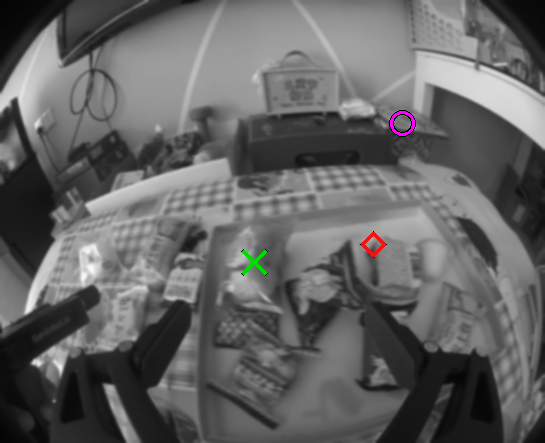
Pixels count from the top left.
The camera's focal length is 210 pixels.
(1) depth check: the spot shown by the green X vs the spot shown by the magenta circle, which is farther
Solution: The spot shown by the magenta circle is deeper.
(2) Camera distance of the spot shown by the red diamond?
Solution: Close to 0.212 meters.
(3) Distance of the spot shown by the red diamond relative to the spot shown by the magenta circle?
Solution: Close to 0.391 meters.
